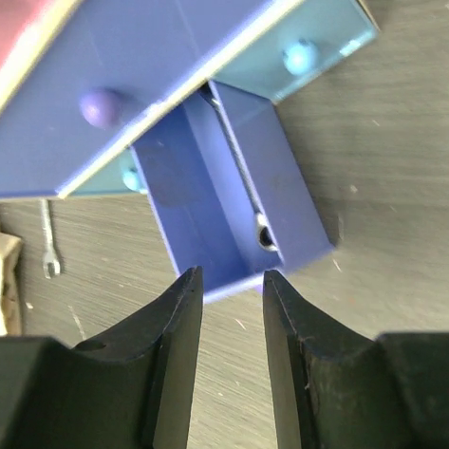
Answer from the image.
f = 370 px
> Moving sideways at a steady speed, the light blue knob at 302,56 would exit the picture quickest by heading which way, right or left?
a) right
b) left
a) right
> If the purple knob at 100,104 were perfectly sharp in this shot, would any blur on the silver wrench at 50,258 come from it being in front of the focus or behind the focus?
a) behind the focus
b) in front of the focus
a) behind the focus
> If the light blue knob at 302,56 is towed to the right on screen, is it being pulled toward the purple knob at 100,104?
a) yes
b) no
b) no
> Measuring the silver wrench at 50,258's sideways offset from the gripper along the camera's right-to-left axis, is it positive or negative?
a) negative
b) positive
b) positive
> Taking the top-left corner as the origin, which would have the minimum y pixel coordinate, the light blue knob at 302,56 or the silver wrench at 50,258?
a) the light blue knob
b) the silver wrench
a) the light blue knob
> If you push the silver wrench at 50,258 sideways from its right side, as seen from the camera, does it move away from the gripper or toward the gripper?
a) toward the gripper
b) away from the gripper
b) away from the gripper
